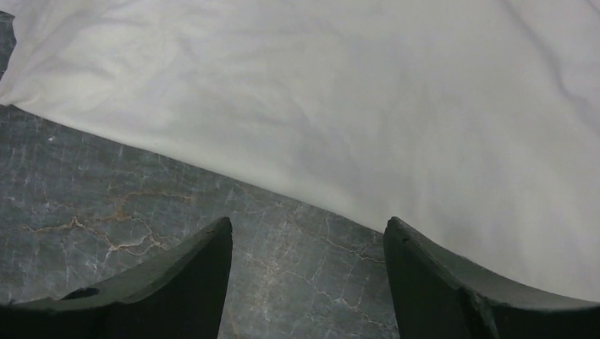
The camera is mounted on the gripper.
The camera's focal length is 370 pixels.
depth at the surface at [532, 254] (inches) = 7.7
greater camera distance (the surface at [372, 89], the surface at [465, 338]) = surface at [372, 89]
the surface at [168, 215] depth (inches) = 10.9
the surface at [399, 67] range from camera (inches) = 9.4
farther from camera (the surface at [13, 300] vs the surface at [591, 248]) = surface at [13, 300]
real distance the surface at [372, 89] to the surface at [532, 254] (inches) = 5.4
